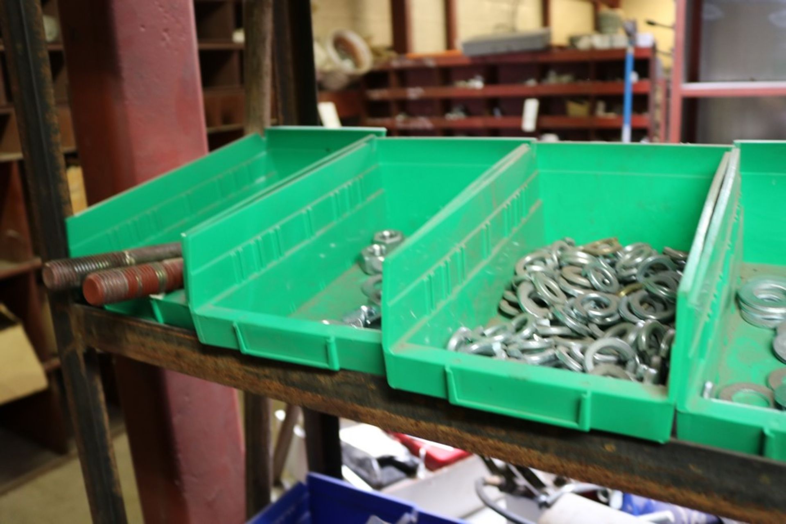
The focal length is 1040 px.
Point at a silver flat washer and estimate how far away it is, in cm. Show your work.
Position in the image: (746, 387)
Edge pixels: (720, 390), (773, 395)
Size in pixels = sqrt((773 - 720)^2 + (395 - 390)^2) = 53 px
Real size: about 3.1 cm
Depth = focal length * real size / size in pixels = 1040 * 3.1 / 53 = 60.8 cm
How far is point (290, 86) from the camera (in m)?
0.94
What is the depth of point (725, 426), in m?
0.53
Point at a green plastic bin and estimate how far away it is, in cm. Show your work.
Position in the image: (322, 247)
Edge pixels: (199, 338), (527, 140)
Size in pixels = sqrt((527 - 199)^2 + (338 - 140)^2) = 383 px
Real size: about 27.4 cm
Depth = focal length * real size / size in pixels = 1040 * 27.4 / 383 = 74.4 cm
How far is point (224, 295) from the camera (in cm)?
68.2
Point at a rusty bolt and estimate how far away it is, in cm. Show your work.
Position in the image: (100, 262)
Edge pixels: (42, 276), (179, 247)
Size in pixels = sqrt((179 - 42)^2 + (276 - 247)^2) = 140 px
Real size: about 9.6 cm
Depth = focal length * real size / size in pixels = 1040 * 9.6 / 140 = 71.3 cm
